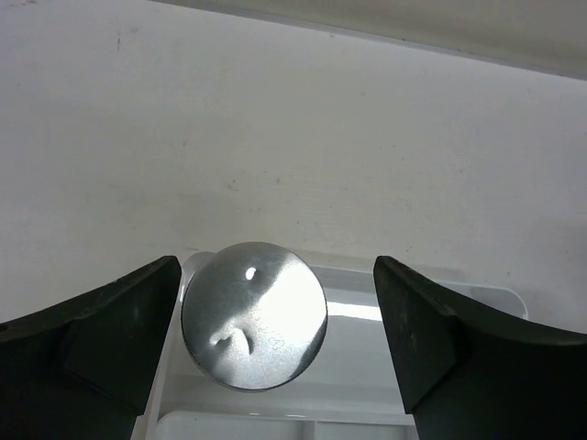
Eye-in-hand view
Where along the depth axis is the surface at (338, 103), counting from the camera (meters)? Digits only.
0.375

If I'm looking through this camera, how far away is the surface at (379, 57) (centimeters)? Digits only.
40.9

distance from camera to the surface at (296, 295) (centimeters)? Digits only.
14.3

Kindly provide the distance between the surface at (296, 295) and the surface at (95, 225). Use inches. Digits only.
8.6

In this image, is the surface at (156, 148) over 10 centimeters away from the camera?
Yes.

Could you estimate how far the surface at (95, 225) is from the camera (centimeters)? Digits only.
28.9

